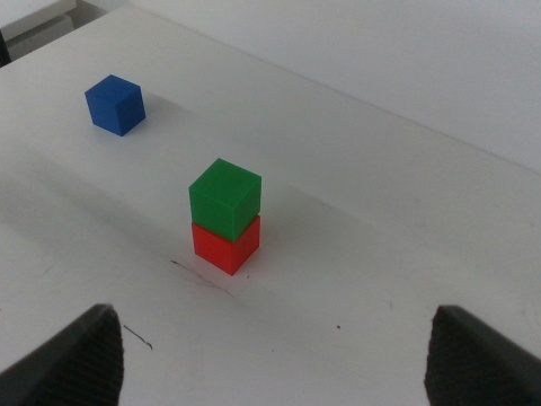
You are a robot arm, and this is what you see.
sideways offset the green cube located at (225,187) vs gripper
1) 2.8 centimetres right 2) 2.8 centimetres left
2
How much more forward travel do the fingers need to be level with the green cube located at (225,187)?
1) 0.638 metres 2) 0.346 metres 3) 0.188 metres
2
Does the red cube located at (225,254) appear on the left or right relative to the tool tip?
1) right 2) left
2
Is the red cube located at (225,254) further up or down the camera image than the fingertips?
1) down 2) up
2
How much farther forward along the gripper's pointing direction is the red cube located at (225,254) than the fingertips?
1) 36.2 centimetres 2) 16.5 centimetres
1
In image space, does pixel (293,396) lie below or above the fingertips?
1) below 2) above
1
